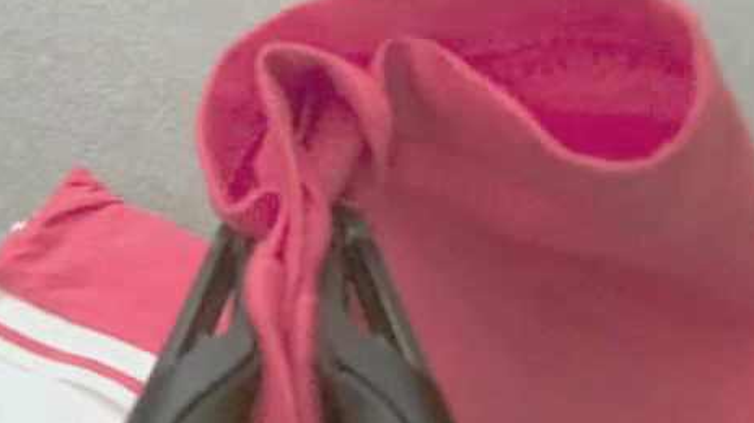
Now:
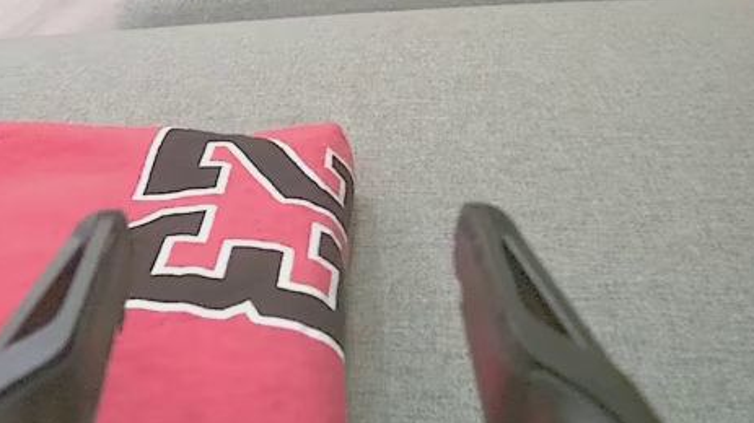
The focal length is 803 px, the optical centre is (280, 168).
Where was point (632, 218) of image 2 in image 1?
out of view
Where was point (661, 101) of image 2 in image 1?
out of view
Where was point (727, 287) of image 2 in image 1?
out of view
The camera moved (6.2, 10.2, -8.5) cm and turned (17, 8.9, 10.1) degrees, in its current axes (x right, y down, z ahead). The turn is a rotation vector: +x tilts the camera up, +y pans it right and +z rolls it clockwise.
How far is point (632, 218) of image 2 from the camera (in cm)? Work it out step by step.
Same point in image 1: out of view, so can't triangulate
Depth ≈ 26.1 cm
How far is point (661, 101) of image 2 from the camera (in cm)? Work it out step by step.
Same point in image 1: out of view, so can't triangulate
Depth ≈ 32.4 cm
